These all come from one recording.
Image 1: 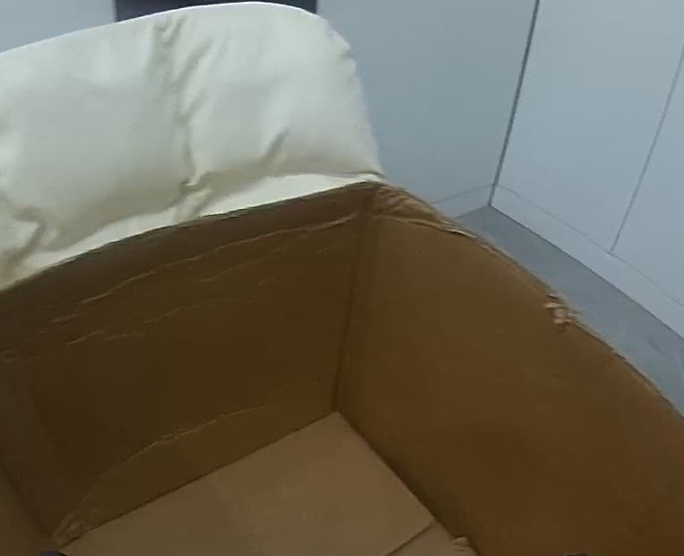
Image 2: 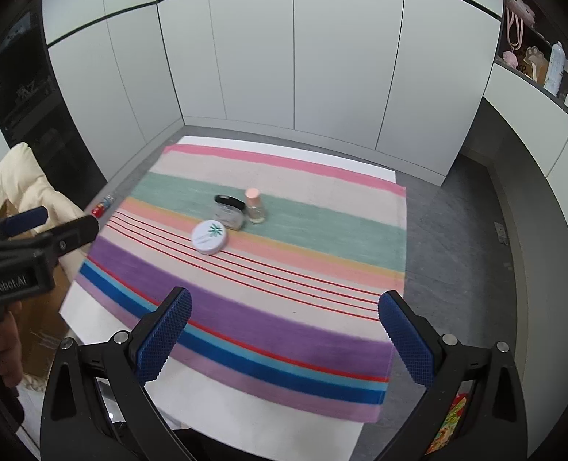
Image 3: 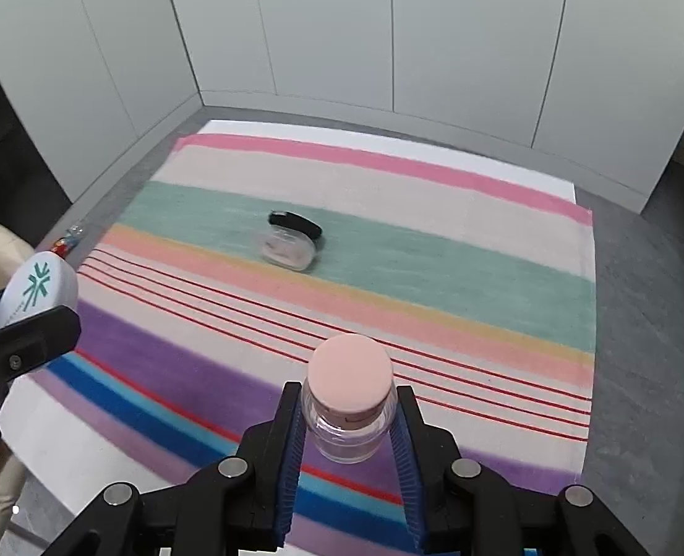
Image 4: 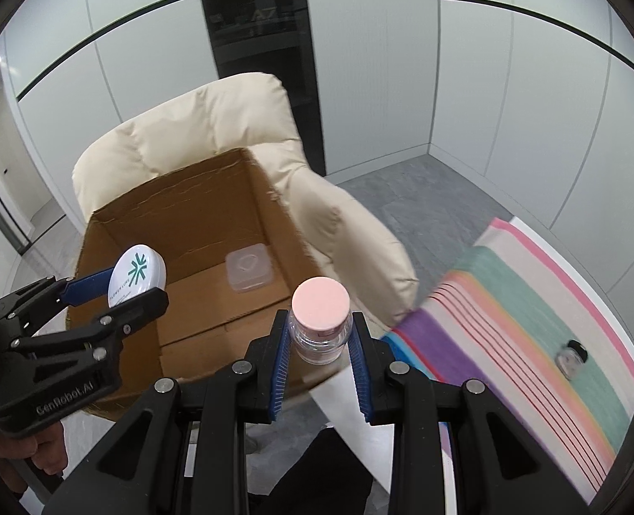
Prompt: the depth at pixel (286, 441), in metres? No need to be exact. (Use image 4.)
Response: 0.60

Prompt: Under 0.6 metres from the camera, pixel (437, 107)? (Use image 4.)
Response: no

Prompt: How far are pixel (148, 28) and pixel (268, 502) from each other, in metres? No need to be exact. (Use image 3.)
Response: 1.60

